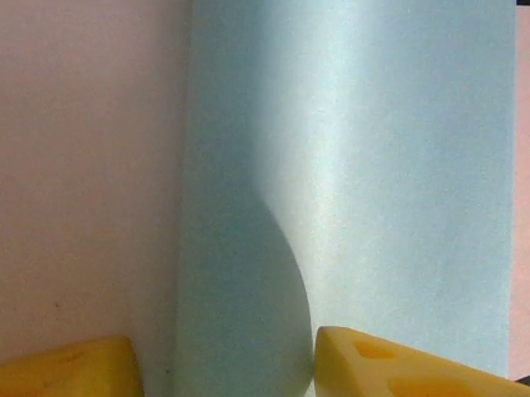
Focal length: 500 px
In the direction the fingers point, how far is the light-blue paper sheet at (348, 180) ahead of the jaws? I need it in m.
0.018 m

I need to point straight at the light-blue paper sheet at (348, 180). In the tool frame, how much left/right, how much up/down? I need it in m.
right: 0.026 m; up: 0.027 m

